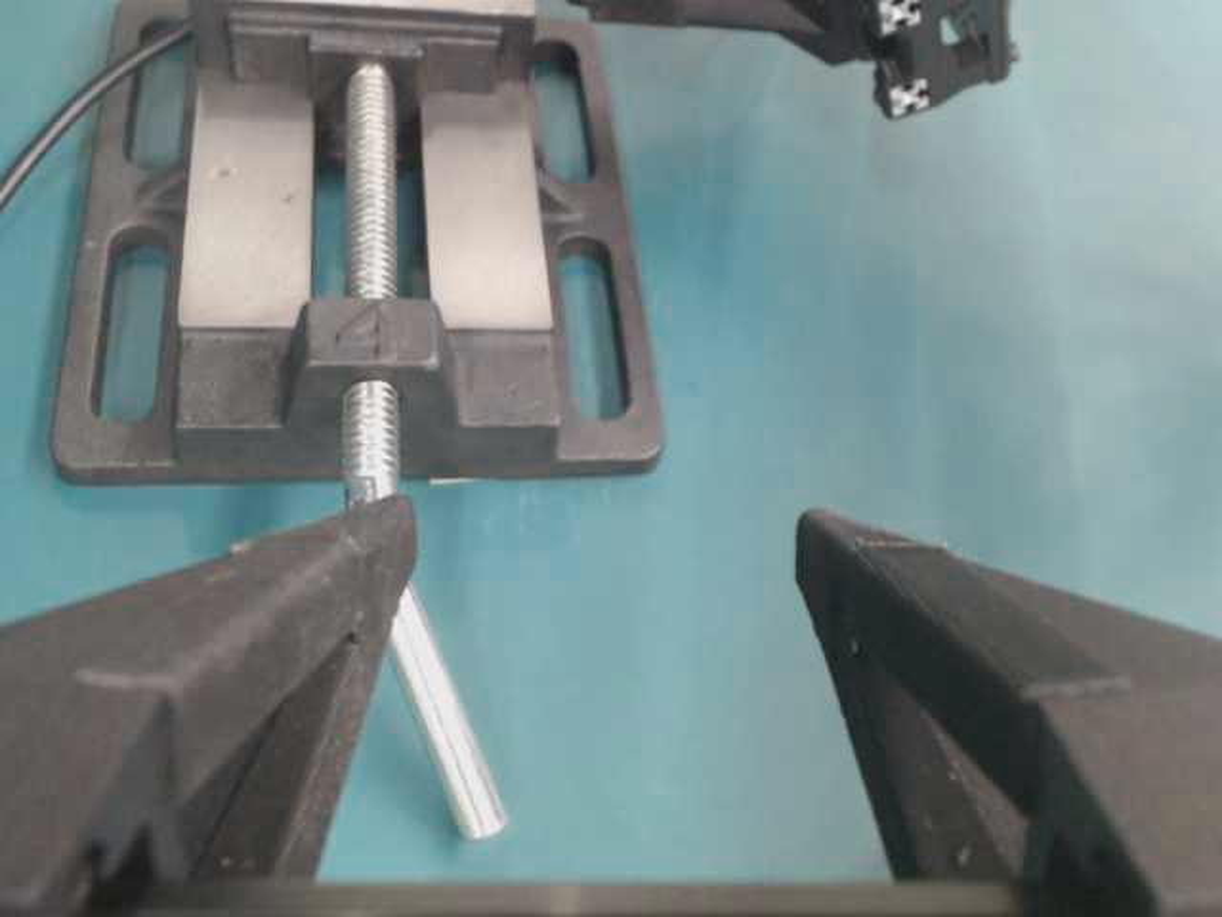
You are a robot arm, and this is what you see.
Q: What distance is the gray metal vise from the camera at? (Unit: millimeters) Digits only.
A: 312
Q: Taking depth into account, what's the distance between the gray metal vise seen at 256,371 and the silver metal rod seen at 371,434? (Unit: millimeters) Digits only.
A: 45
